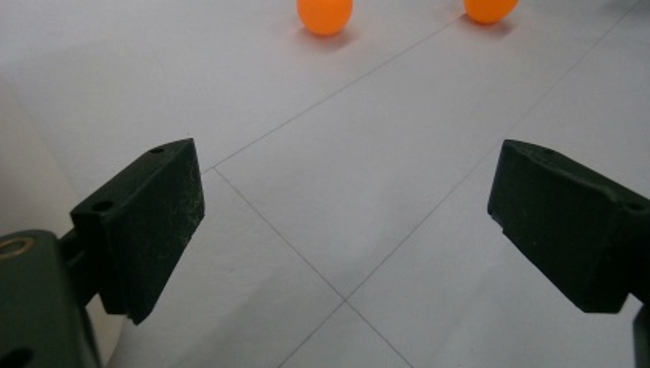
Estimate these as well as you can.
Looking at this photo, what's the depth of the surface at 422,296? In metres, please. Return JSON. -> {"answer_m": 0.128}
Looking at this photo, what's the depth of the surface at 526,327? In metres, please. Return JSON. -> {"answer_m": 0.122}
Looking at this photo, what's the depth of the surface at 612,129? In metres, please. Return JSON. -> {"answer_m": 0.194}
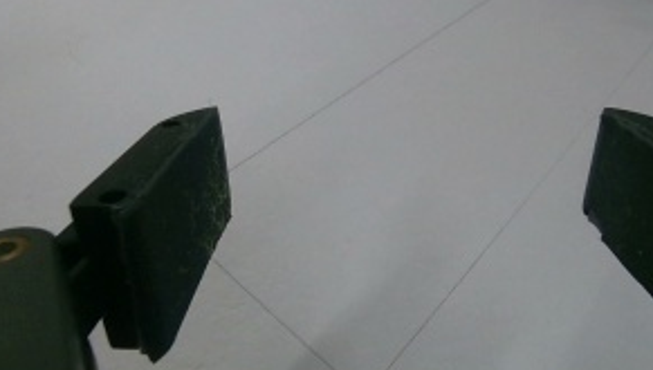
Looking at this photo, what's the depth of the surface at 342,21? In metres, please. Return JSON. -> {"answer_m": 0.261}
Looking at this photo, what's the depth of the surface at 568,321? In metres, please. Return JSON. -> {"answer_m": 0.149}
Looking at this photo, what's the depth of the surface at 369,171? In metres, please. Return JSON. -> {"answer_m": 0.190}
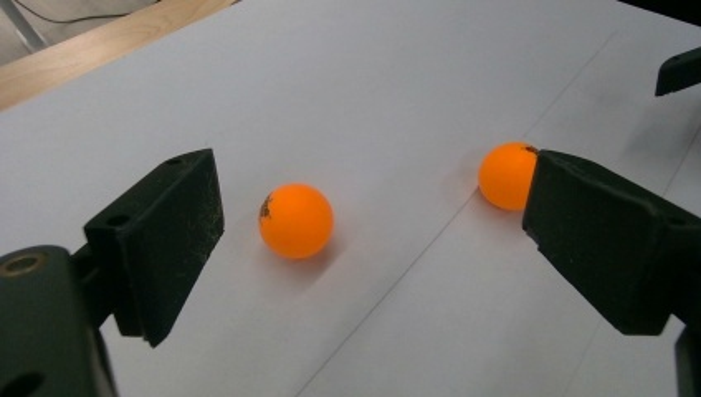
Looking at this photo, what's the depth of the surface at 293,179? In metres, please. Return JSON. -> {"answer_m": 0.235}
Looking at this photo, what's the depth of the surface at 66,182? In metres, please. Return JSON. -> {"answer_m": 0.230}
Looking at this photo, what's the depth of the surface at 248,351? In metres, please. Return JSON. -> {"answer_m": 0.174}
